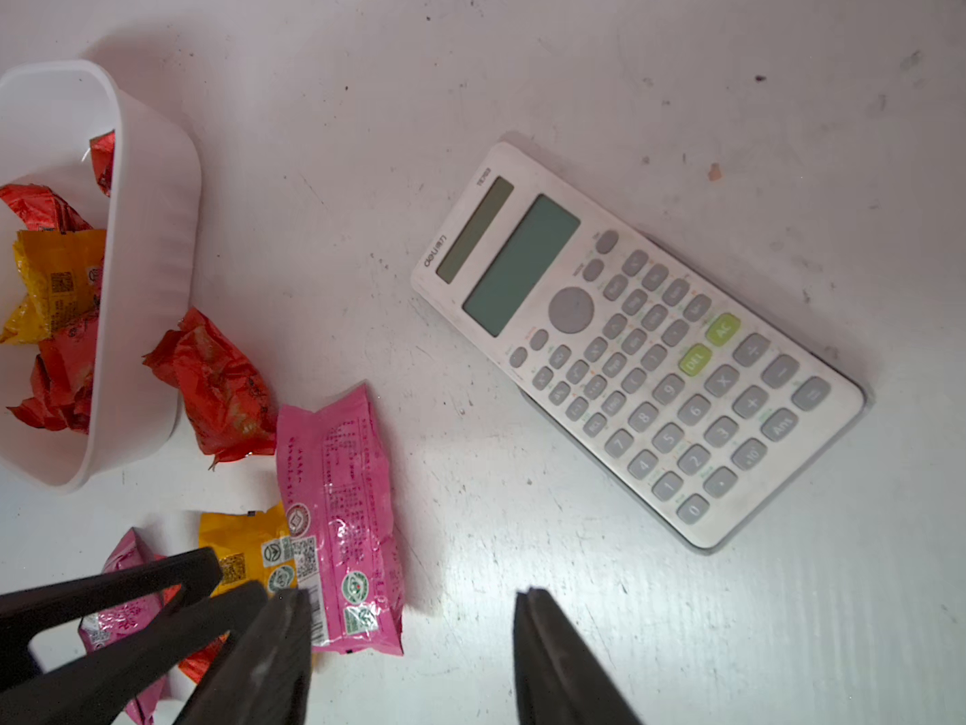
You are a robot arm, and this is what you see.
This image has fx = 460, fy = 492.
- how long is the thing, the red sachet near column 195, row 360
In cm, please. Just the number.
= 8
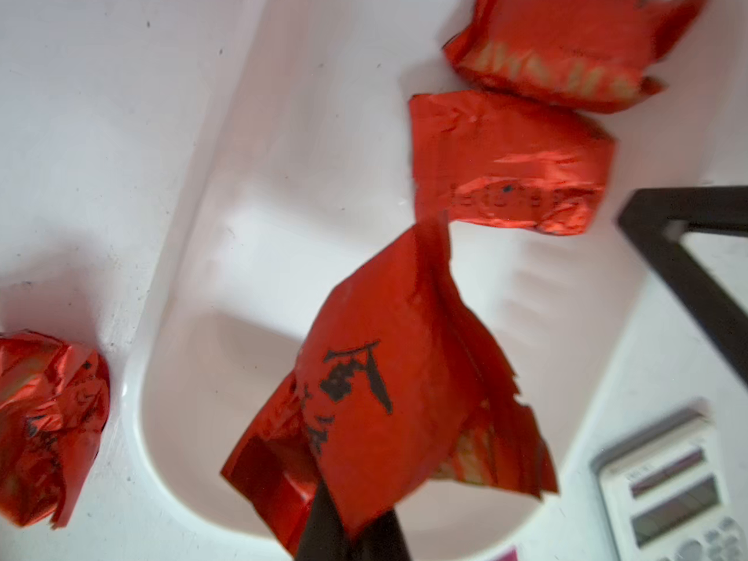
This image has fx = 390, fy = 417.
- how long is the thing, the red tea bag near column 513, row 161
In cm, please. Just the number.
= 8
